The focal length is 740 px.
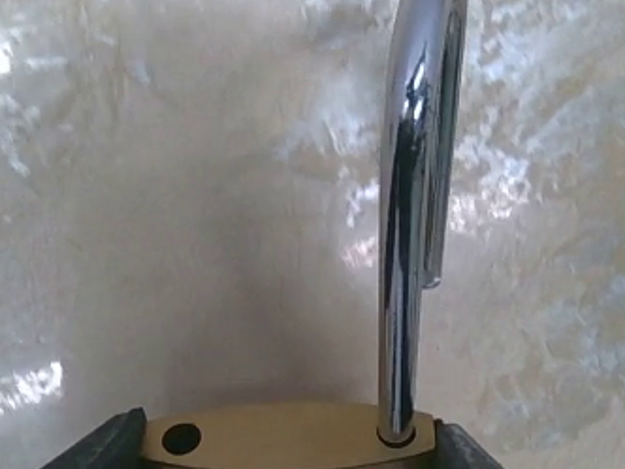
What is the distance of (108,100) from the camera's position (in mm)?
149

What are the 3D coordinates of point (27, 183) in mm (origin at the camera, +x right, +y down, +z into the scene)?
(-57, -10, 150)

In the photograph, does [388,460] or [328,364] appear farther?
[328,364]

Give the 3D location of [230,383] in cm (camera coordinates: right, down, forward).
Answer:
(-1.9, 3.4, 16.7)

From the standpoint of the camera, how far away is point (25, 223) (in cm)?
15.2

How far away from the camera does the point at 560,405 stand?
18.2 cm

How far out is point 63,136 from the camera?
0.491 ft

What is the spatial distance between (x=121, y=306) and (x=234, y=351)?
1.05 inches

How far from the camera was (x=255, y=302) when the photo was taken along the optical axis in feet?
0.54

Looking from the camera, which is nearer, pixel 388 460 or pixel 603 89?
pixel 388 460

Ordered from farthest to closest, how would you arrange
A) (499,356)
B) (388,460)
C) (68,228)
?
1. (499,356)
2. (68,228)
3. (388,460)

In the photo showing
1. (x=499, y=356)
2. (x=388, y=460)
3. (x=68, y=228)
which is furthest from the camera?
(x=499, y=356)

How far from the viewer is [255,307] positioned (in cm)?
16.4

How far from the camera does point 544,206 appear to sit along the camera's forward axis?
0.555 feet

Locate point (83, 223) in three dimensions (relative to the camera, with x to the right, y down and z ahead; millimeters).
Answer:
(-47, -2, 154)

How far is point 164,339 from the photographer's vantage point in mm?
162

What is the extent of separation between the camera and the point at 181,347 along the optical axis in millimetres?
163

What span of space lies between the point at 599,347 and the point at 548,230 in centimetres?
3.5

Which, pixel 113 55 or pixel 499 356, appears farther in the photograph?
pixel 499 356

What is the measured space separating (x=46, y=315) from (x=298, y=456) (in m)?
0.07

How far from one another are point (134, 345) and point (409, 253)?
0.08 meters

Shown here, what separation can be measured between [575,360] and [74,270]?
0.12 meters

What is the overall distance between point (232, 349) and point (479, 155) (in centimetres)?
7.0
